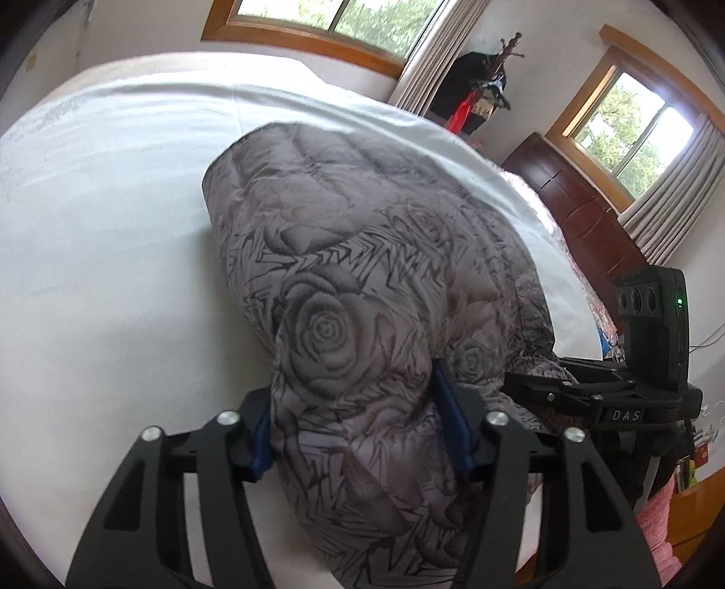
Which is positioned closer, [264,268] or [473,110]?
[264,268]

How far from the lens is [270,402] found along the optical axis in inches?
3.21

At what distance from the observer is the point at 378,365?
0.08 metres

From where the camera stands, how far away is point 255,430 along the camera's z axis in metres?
0.07

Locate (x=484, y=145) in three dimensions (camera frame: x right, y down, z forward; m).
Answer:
(1.199, -1.503, 2.271)

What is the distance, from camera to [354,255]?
0.303 feet

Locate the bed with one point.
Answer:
(113, 227)

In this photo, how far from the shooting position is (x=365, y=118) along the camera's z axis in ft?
1.38

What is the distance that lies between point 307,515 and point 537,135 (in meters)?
2.89

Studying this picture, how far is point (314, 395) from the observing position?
0.08 meters

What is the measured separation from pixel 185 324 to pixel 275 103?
35.8cm

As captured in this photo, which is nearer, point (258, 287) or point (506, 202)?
point (258, 287)

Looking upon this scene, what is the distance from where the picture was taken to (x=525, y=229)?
1.212 ft

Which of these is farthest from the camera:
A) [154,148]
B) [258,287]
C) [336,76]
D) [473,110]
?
[473,110]

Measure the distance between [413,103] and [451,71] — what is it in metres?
0.45

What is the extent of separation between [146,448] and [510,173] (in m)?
2.63

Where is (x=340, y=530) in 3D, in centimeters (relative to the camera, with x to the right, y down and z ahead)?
(-0.7, 7.2, 6.3)

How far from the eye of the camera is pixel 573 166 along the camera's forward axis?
1.63m
